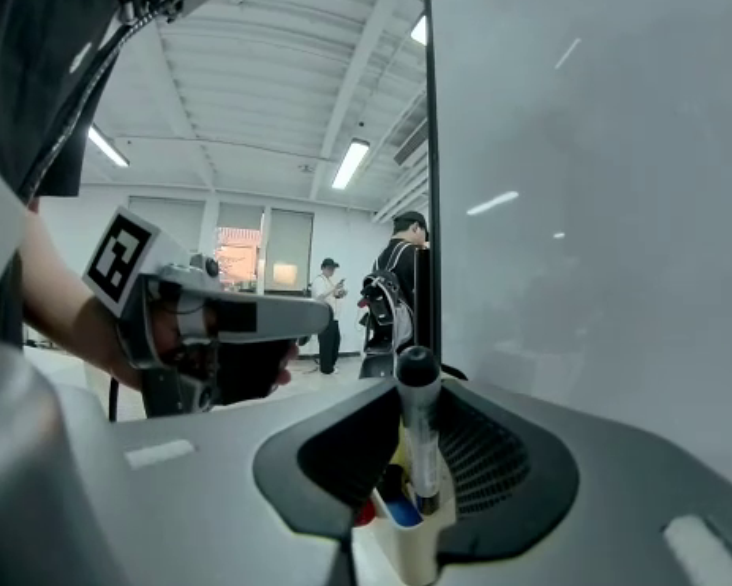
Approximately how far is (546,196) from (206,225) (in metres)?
4.92

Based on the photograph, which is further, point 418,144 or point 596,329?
point 418,144

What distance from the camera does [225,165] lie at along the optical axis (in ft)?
10.24

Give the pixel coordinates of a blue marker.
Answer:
[405, 512]

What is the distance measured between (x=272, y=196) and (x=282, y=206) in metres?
0.24

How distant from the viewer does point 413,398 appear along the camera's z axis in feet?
0.32

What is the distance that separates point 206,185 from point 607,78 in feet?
15.69

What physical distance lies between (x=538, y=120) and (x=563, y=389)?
204 millimetres

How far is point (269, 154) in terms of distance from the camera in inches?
112.84

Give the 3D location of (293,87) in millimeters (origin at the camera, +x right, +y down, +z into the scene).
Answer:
(-787, -1881, 1786)

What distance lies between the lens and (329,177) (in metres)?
3.40

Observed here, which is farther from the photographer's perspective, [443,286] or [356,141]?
[356,141]

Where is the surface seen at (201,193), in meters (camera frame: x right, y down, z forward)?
(-3.043, -1.667, 3.822)

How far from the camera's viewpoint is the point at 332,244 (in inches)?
156.62

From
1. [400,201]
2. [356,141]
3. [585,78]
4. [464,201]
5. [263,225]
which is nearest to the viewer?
[585,78]

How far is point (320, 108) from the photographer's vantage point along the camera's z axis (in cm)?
204.5

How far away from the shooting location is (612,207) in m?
0.09

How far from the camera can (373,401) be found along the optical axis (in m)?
0.09
